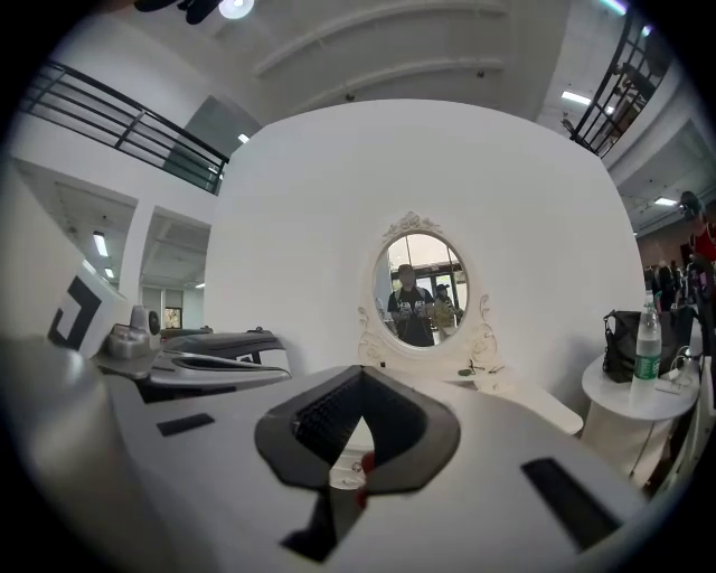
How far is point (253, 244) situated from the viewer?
3.940 ft

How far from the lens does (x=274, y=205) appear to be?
116.3 centimetres

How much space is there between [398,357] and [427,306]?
278 millimetres

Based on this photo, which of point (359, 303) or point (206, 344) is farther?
point (359, 303)

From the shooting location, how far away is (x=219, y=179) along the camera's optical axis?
179.4 centimetres

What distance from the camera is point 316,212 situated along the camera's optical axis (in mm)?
1001

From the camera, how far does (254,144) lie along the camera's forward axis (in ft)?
5.027

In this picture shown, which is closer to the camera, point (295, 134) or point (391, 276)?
point (391, 276)

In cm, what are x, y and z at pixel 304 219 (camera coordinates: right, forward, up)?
(-36.3, 102.7, 42.9)

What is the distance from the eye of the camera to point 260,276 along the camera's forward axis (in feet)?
3.688

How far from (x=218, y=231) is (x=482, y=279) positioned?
235.9 centimetres

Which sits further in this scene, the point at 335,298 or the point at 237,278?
the point at 237,278

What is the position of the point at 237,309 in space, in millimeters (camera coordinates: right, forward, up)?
(-1003, 1198, -190)

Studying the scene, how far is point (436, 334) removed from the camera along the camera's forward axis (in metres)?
0.721

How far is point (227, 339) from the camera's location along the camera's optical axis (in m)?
0.583

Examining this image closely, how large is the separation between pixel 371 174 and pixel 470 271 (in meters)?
0.765

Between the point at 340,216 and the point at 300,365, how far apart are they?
2.992 feet

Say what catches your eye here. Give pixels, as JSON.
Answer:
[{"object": "mirror", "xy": [422, 290]}]
